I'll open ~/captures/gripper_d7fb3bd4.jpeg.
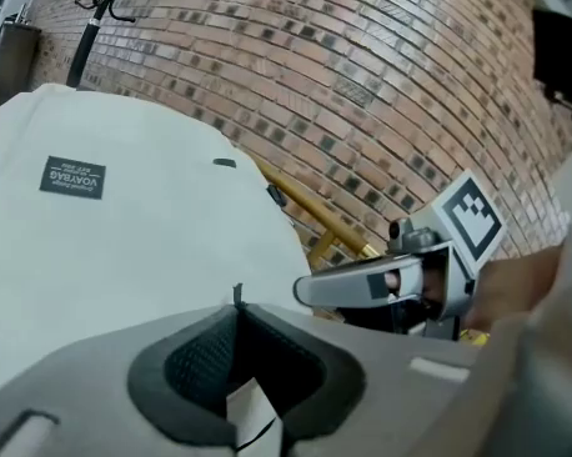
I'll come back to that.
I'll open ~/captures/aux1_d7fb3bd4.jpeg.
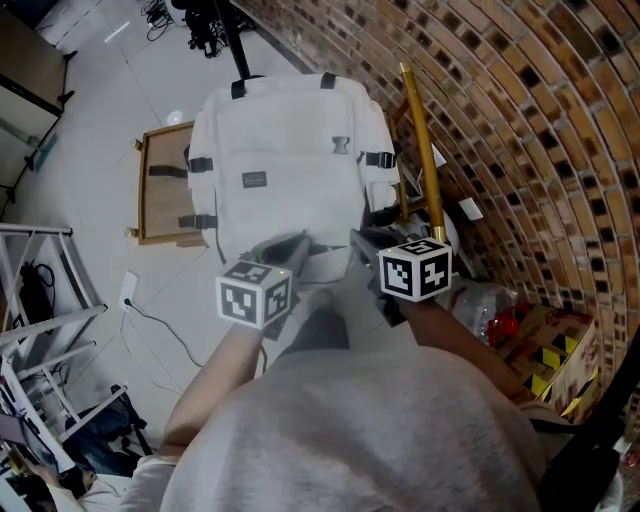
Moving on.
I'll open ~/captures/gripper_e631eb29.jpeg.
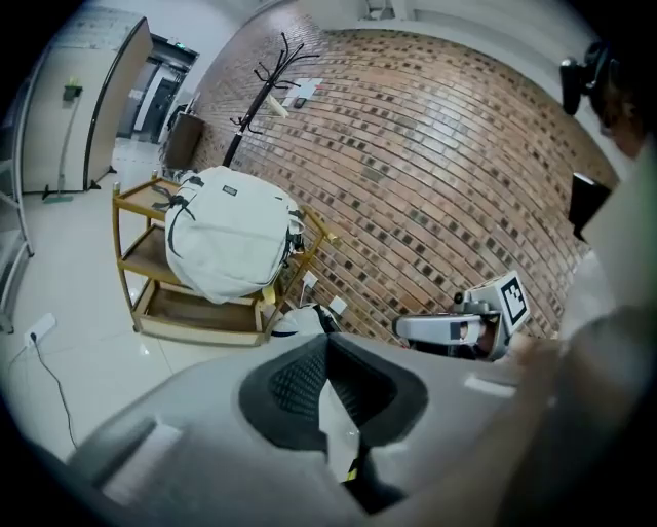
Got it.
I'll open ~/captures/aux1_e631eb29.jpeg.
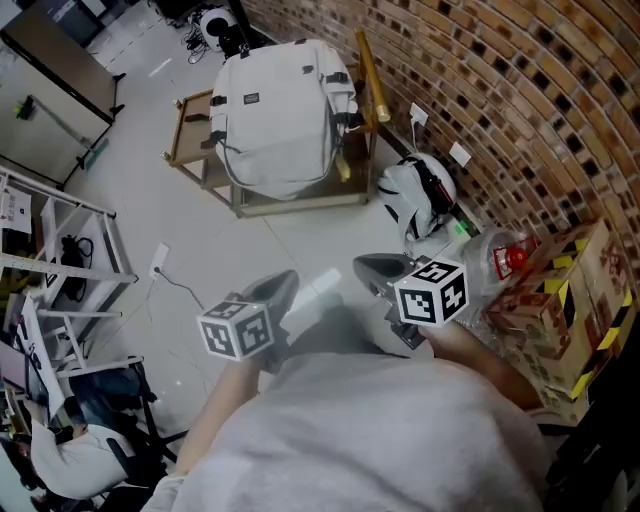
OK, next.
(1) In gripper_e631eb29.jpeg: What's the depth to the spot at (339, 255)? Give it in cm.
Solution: 88.4
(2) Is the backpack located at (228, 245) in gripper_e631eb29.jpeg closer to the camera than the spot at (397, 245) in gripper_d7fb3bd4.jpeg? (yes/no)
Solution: No.
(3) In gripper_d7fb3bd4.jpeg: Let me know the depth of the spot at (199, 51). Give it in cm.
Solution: 48.1
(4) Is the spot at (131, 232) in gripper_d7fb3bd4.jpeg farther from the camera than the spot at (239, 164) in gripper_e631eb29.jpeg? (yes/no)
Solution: No.
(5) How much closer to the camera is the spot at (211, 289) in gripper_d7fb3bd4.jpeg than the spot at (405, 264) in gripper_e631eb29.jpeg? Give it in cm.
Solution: 60.0
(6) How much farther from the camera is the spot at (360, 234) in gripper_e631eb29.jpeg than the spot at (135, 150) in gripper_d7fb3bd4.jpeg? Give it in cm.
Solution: 68.9
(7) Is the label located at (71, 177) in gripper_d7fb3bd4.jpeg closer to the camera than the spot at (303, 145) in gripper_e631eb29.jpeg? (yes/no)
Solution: Yes.
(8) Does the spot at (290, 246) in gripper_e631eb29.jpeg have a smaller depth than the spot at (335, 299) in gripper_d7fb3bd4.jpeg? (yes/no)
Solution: No.
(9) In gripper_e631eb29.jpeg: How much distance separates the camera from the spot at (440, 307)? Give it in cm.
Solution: 65.9
